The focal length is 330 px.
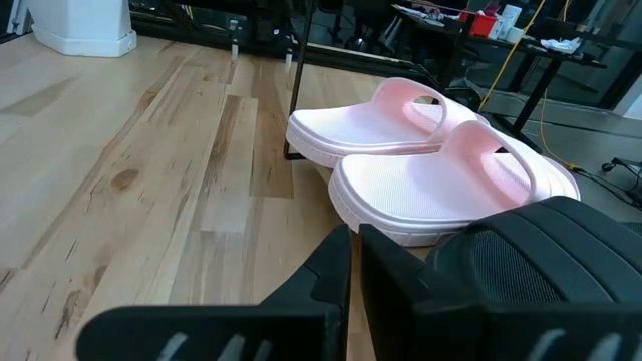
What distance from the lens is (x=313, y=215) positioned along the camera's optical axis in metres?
0.306

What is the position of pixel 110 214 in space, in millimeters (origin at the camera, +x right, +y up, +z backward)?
(-170, -26, -253)

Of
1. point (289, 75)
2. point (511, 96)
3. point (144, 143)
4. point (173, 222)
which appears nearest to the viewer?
point (173, 222)

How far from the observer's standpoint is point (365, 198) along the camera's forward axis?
0.780 feet

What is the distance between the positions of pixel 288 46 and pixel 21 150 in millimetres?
495

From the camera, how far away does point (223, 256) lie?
248mm

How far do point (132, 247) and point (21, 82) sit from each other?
1.054 ft

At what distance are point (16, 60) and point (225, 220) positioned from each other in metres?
0.412

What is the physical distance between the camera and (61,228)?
0.234 m

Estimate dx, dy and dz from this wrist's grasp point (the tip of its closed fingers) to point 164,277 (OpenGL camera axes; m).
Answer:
(-0.124, -0.048, -0.114)

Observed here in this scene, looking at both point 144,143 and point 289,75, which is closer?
point 144,143

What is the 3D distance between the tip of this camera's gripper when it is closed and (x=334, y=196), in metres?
0.152

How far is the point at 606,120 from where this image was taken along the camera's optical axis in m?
4.197

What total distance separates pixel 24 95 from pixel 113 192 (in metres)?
0.217

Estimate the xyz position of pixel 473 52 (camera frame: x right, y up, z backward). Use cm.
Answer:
(154.0, 135.7, -340.1)

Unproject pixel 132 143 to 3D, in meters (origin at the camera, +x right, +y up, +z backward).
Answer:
(-0.201, 0.039, -0.334)

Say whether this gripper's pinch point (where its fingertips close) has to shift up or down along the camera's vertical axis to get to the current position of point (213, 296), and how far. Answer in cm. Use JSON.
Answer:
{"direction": "down", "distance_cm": 6.0}

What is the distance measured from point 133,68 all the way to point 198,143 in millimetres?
238

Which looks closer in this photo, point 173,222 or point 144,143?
point 173,222

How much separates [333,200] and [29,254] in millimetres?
211

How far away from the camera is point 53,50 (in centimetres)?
48.1

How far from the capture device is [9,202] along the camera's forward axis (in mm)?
241

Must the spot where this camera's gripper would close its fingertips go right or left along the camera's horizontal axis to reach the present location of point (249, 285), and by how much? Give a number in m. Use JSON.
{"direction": "left", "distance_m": 0.067}

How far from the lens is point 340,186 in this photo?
0.830 ft

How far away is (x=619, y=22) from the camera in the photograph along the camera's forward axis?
409.4cm

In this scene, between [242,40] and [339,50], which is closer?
[242,40]

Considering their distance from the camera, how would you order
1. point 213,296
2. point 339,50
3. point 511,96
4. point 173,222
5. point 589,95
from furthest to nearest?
point 589,95 → point 511,96 → point 339,50 → point 173,222 → point 213,296
